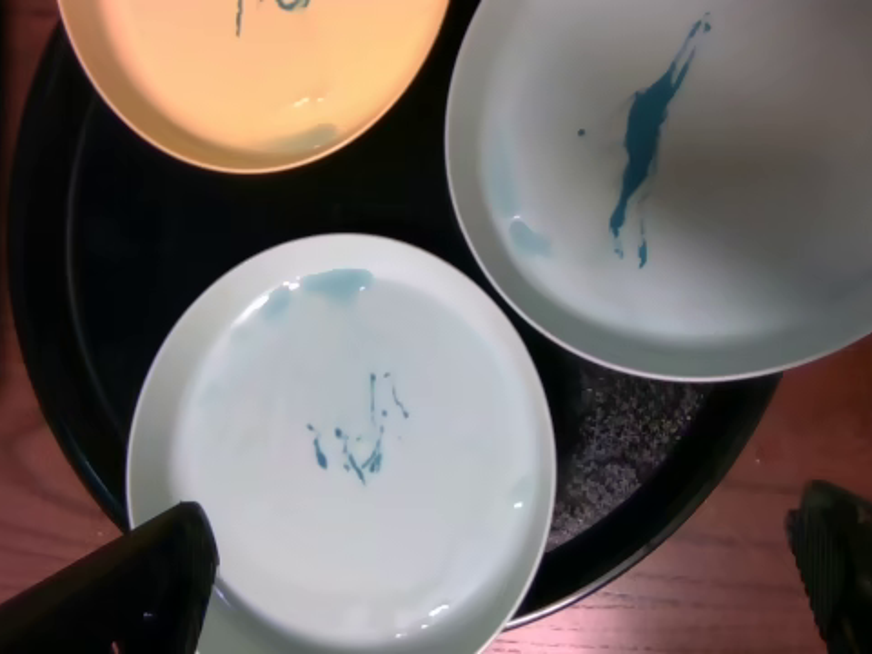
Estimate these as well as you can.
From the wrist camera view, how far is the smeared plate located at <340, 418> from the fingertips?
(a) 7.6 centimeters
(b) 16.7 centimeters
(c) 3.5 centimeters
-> (b)
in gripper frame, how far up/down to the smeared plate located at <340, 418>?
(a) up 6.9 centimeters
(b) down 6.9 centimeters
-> (b)
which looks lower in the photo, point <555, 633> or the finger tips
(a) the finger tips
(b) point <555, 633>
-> (b)
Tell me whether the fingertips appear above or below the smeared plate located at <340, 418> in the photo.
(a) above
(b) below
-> (b)
